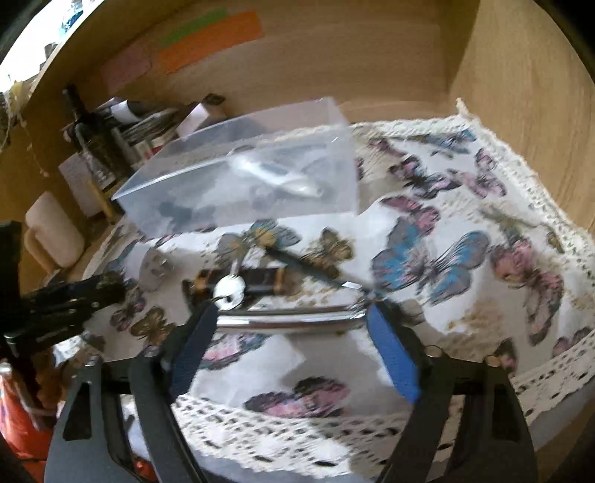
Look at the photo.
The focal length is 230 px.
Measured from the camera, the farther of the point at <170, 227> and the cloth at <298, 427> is the point at <170, 227>.
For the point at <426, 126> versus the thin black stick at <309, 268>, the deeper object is the point at <426, 126>.
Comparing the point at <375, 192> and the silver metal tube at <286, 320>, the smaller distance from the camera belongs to the silver metal tube at <286, 320>.
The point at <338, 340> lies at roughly 127 mm from the camera.
